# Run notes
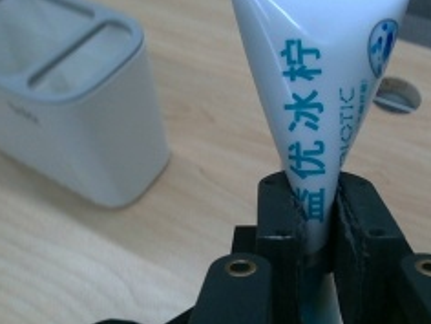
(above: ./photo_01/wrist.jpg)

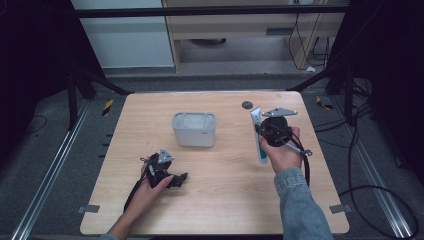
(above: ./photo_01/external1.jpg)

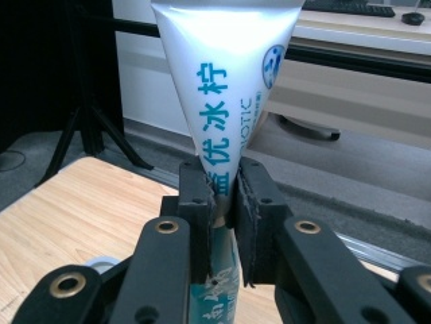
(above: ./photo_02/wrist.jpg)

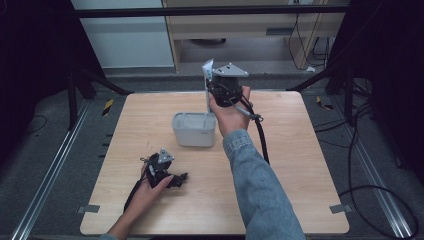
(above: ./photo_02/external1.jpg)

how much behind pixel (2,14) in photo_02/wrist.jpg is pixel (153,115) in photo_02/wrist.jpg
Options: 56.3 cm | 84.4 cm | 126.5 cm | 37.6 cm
56.3 cm
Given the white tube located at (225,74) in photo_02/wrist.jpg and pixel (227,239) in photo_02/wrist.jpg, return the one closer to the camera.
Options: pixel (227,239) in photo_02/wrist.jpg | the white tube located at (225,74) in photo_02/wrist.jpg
the white tube located at (225,74) in photo_02/wrist.jpg
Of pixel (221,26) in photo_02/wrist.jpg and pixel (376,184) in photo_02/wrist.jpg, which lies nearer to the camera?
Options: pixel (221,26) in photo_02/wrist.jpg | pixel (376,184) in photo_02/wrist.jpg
pixel (221,26) in photo_02/wrist.jpg
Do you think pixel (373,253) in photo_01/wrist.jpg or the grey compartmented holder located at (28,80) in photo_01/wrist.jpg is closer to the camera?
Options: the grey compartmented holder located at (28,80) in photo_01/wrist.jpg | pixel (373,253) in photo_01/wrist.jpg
pixel (373,253) in photo_01/wrist.jpg
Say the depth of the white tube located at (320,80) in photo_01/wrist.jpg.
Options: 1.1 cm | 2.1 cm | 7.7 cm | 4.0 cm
7.7 cm
